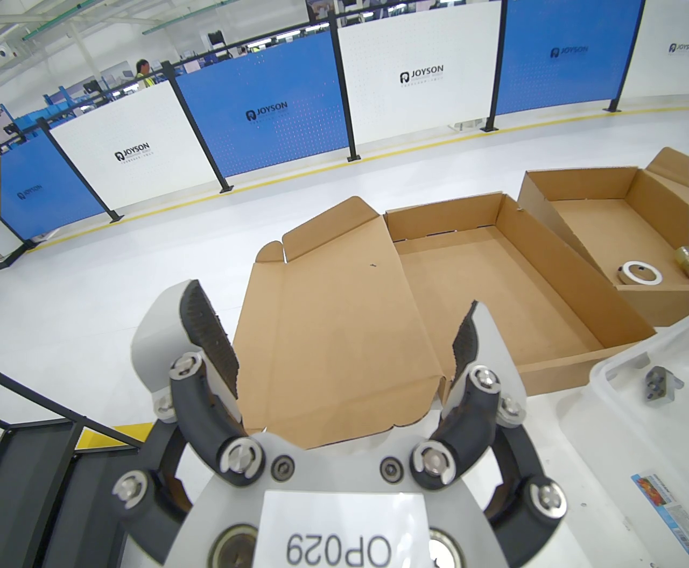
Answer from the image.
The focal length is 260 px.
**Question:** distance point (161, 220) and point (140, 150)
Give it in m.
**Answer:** That's roughly 0.74 m.

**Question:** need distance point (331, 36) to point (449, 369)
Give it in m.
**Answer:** Looks like 2.85 m.

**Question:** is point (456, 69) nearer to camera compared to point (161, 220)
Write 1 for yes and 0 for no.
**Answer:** 1

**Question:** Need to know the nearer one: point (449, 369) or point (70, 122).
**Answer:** I'd say point (449, 369).

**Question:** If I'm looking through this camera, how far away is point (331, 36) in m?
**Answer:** Somewhere near 2.06 m.

